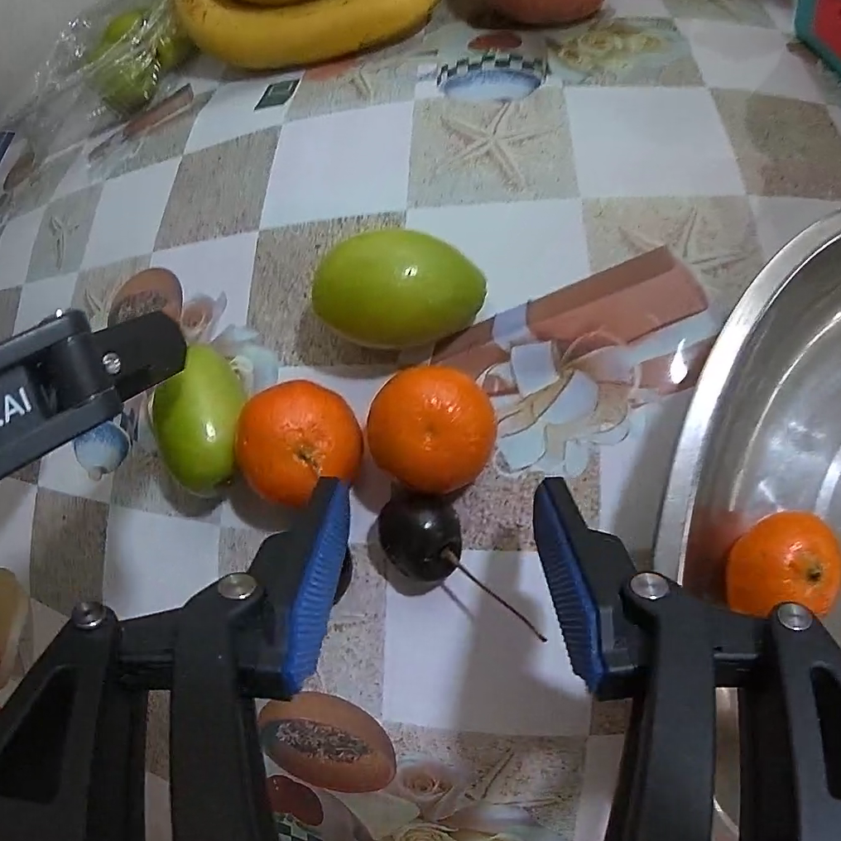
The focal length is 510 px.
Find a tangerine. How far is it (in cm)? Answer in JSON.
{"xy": [431, 428], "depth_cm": 13.2}
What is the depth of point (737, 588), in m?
0.110
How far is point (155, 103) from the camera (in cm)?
27.7
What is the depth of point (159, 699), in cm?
15.2
